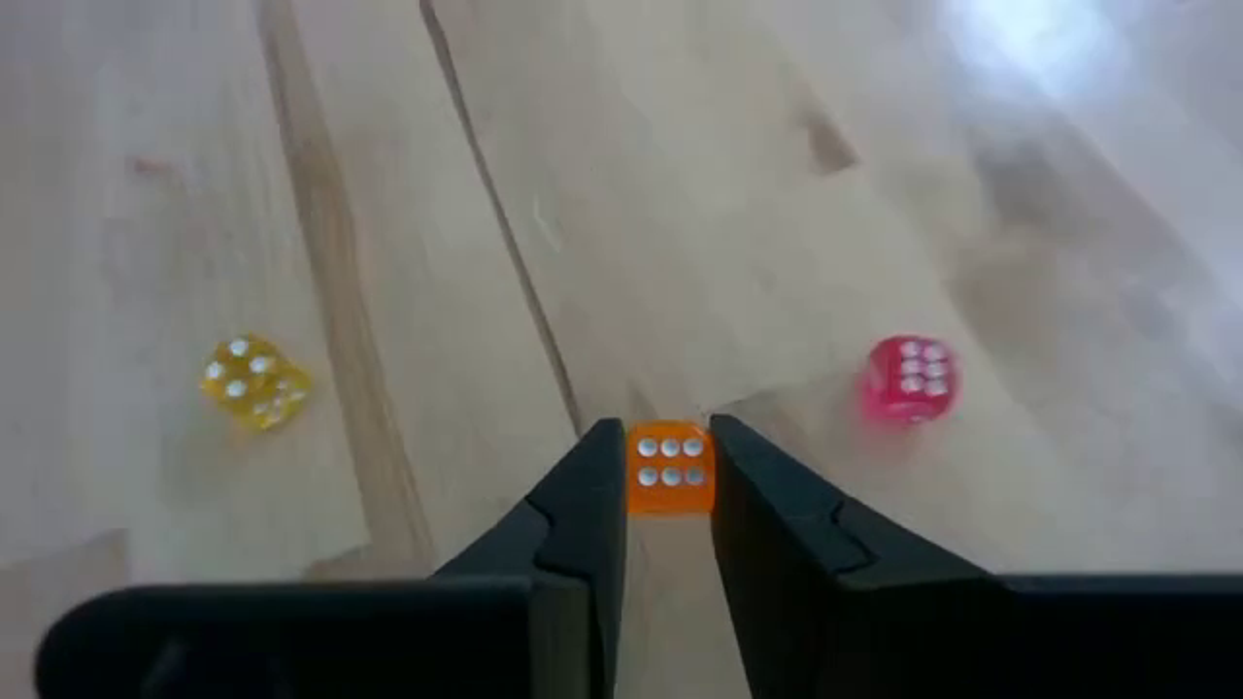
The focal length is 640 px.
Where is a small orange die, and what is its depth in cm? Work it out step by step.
Location: (669, 466)
Edge pixels: (671, 422), (671, 515)
Apparent size = 515 - 422 = 93 px
True size ≈ 1.5 cm
Distance = focal length * true size / apparent size = 640 * 1.5 / 93 = 10.3 cm
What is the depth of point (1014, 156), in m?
0.156
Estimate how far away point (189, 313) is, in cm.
13.9
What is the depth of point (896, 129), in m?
0.159
